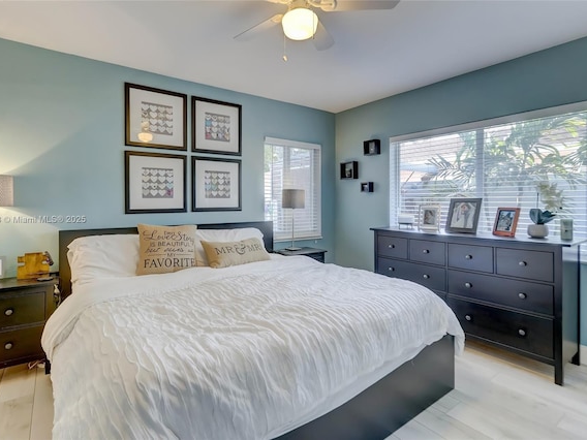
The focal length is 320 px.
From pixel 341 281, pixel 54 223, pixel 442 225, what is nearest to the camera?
pixel 341 281

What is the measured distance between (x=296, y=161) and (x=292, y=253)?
1314 mm

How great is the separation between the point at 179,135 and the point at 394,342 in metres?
2.80

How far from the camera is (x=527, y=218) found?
296cm

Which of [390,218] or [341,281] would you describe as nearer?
[341,281]

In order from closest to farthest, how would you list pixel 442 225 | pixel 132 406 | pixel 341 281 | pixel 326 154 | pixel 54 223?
1. pixel 132 406
2. pixel 341 281
3. pixel 54 223
4. pixel 442 225
5. pixel 326 154

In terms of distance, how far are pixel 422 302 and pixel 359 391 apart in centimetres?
68

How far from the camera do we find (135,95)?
3.06m

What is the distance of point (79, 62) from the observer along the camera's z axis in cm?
279

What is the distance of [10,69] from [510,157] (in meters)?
4.36

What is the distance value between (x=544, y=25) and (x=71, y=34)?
352cm

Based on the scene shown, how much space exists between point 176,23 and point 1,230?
6.98ft

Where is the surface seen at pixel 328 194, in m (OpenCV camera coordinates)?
(0.50, -0.36, 4.67)

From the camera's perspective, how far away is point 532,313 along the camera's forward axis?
251 centimetres

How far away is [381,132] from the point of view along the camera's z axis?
13.5ft

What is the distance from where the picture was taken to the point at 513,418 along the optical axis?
6.49 ft

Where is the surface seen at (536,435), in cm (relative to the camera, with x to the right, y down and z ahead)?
(135, 120, 184)

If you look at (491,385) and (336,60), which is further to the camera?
(336,60)

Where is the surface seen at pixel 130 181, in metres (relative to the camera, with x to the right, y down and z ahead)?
(-1.57, -0.37, 3.07)

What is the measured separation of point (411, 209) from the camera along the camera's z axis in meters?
3.88

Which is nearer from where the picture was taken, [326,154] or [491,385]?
[491,385]

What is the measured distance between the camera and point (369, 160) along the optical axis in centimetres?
428

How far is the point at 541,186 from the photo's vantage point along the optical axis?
8.97 feet
